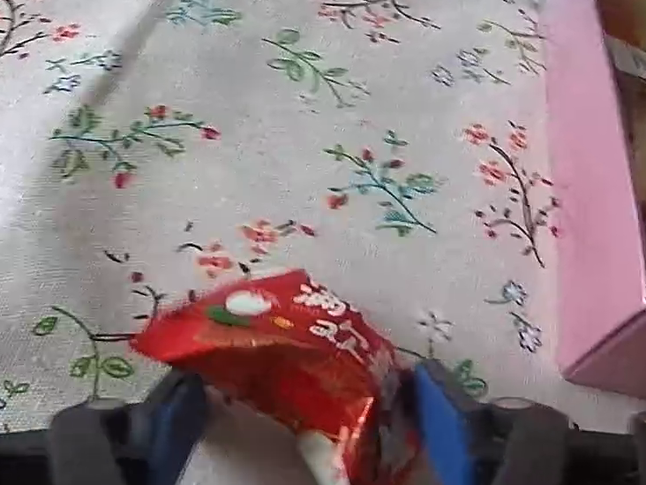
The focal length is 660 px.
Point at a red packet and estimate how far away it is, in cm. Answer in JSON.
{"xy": [296, 352], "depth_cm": 13.9}
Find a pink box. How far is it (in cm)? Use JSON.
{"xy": [624, 344], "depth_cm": 16.0}
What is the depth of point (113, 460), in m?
0.08
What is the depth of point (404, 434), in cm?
14.3
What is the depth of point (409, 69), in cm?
24.9
